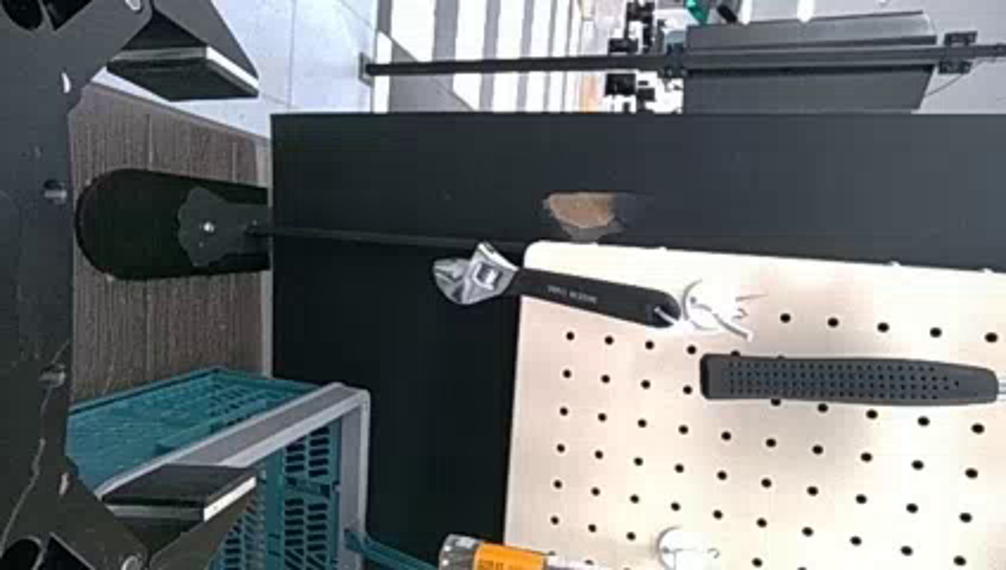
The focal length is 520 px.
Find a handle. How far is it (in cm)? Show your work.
Pixel: (848, 381)
Edge pixels: (848, 402), (849, 359)
Size in the image = √((849 − 848)² + (402 − 359)²) = 43 px
True size ≈ 2.2 cm
Depth = focal length × true size / size in the image = 520 × 2.2 / 43 = 26.6 cm
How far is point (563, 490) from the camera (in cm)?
39.8
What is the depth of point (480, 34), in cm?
304.1
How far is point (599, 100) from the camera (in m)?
5.66
